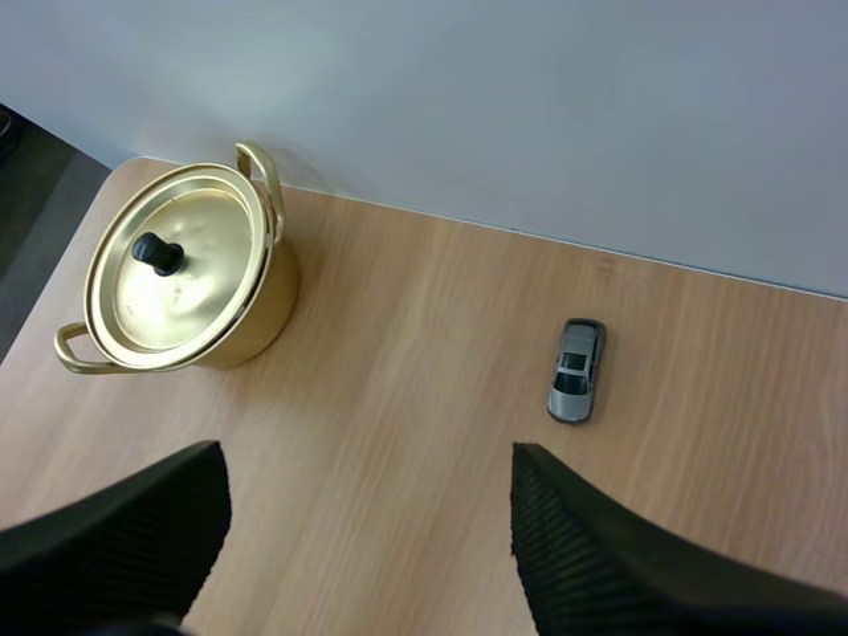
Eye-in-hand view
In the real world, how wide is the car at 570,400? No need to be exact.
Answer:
About 24 millimetres across.
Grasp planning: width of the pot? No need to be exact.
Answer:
About 166 millimetres, judging by the image.
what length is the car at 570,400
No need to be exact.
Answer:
I'd say 63 millimetres.
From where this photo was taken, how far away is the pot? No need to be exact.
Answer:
Around 373 millimetres.
